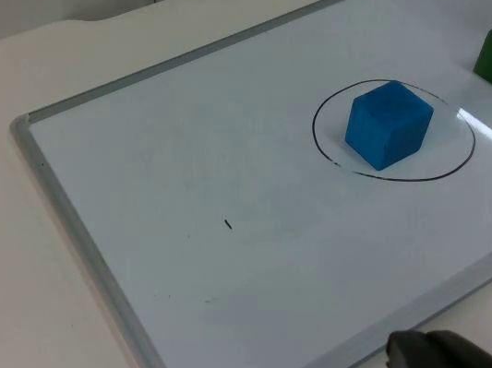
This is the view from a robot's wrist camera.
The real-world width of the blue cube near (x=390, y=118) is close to 7 cm.
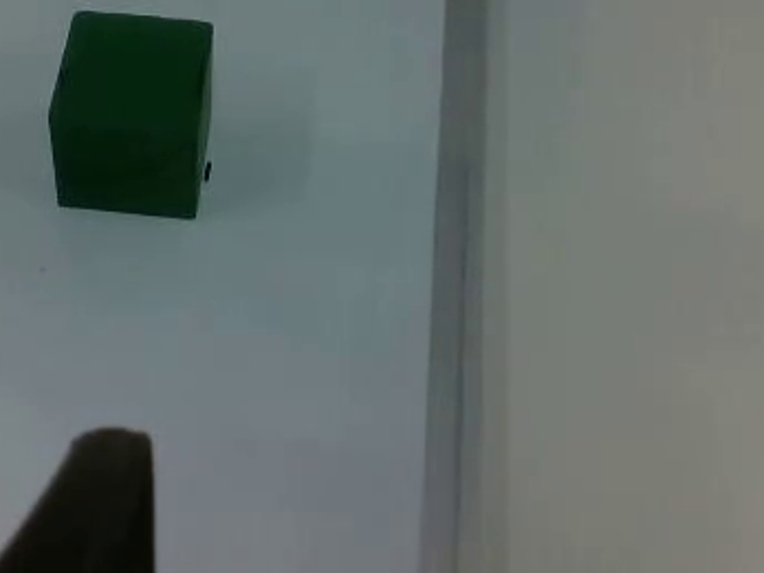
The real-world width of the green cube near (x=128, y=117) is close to 5 cm.
